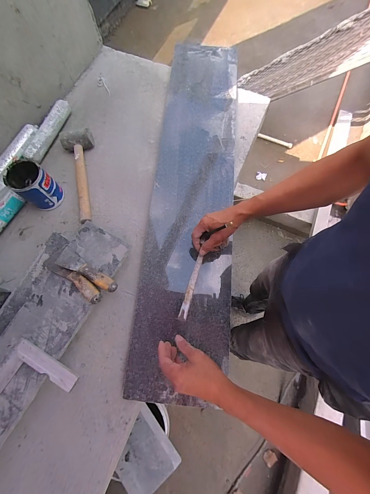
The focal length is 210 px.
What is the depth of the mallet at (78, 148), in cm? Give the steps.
Opposite edges: (68, 132), (90, 220)
True size ≈ 29.6 cm
Size in the image = √((90 − 68)² + (220 − 132)²) = 91 px
Distance from the camera = focal length × true size ÷ size in the image = 210 × 29.6 ÷ 91 = 68.3 cm
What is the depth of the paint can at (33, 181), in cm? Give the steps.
Opposite edges: (8, 166), (60, 204)
True size ≈ 19.4 cm
Size in the image = √((60 − 8)² + (204 − 166)²) = 64 px
Distance from the camera = focal length × true size ÷ size in the image = 210 × 19.4 ÷ 64 = 63.7 cm
